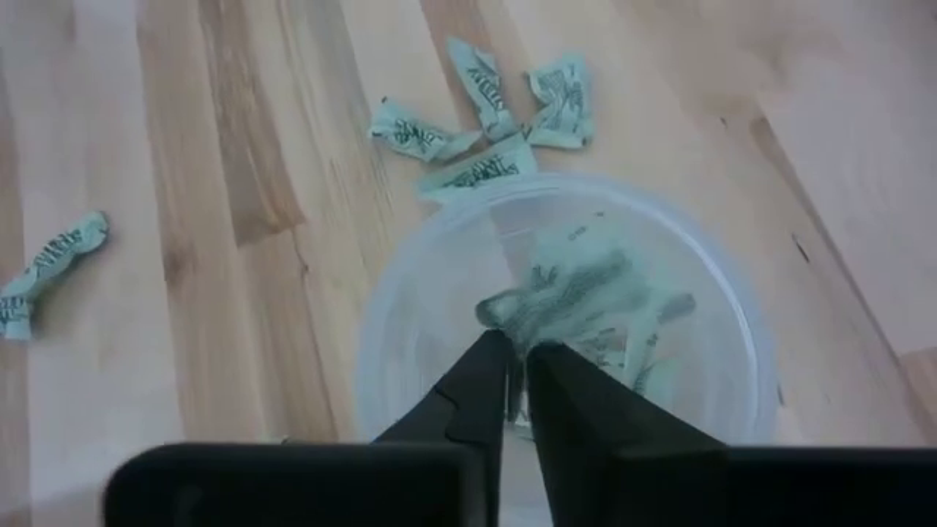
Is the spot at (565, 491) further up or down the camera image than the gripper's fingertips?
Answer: down
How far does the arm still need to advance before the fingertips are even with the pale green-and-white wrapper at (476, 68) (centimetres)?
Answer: 15.7
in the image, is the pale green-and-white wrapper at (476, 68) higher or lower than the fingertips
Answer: higher
